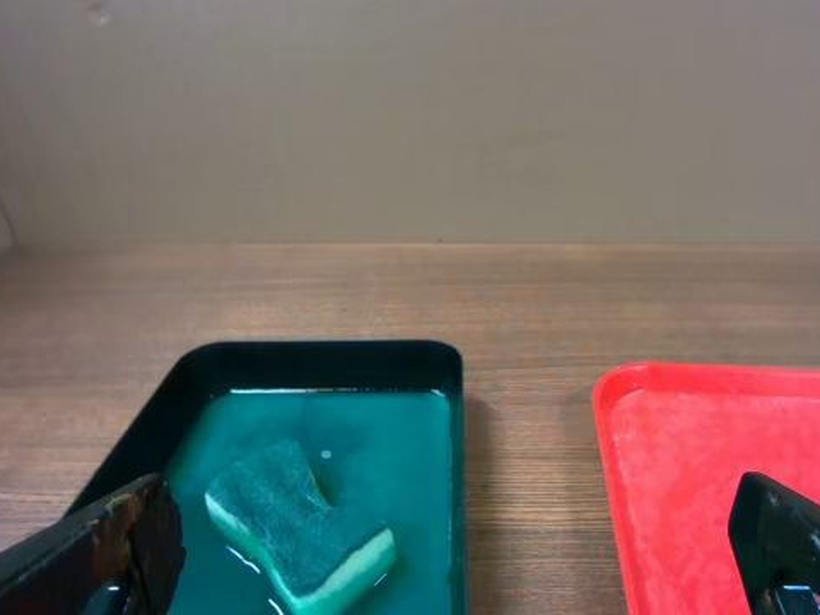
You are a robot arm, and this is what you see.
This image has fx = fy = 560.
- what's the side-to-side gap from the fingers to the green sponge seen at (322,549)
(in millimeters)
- Left: 60 mm.
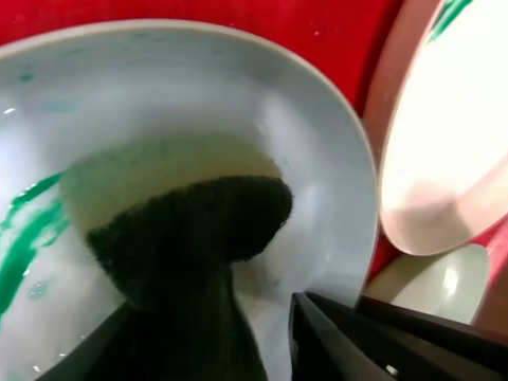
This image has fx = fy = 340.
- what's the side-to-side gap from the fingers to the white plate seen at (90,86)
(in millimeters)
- Left: 30 mm.
